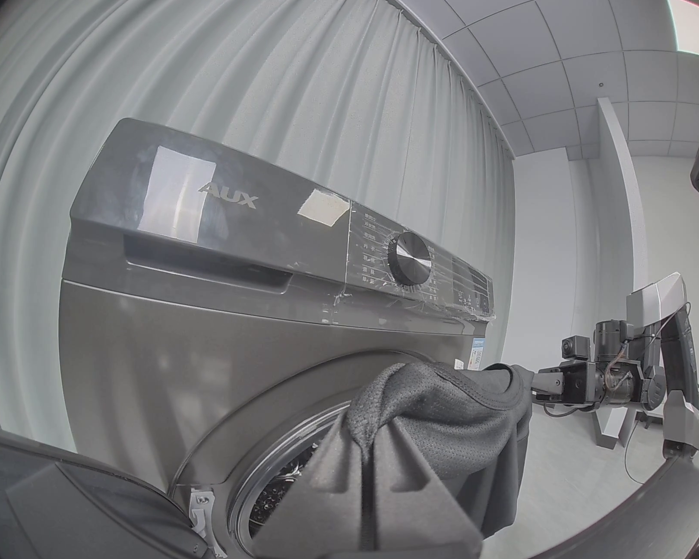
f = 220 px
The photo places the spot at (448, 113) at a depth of 1.37 meters.
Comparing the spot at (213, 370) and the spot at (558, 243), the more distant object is the spot at (558, 243).
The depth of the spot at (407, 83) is 1.10 meters.
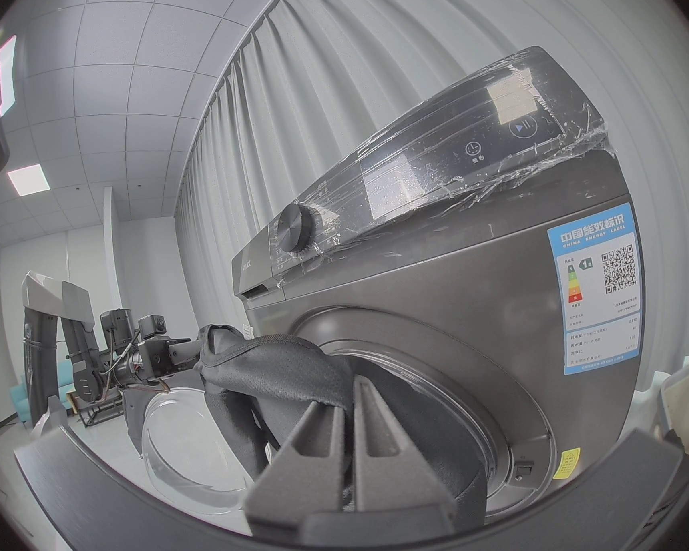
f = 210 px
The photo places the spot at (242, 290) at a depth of 0.40 meters.
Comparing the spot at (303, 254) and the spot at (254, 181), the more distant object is the spot at (254, 181).
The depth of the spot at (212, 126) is 1.59 meters.
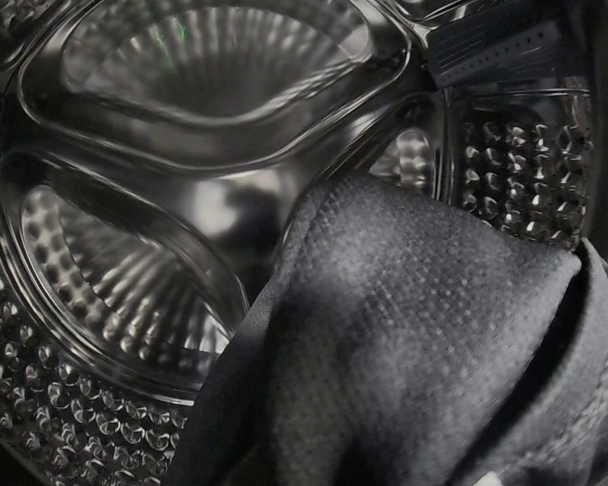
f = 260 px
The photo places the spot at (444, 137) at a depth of 0.26 meters.
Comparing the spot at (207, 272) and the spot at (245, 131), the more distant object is the spot at (207, 272).
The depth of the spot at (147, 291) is 0.25 meters.
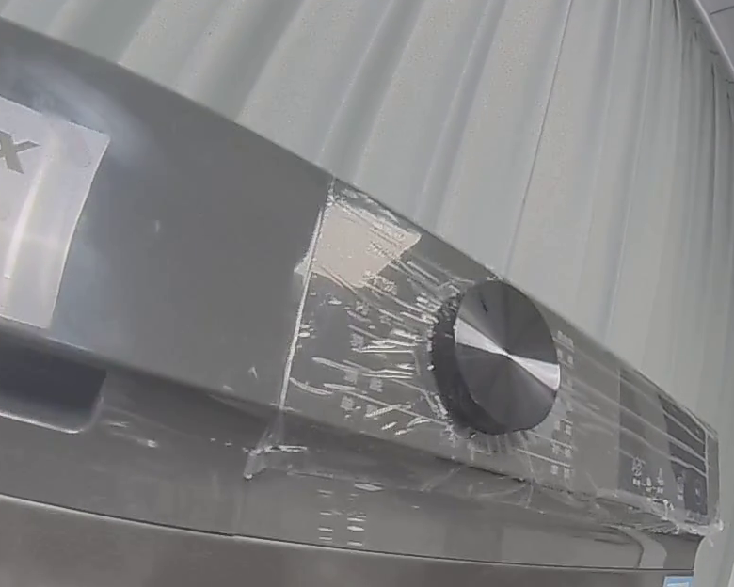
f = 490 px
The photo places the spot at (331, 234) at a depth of 0.17 meters.
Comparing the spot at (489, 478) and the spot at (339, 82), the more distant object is the spot at (339, 82).
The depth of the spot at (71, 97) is 0.14 meters.
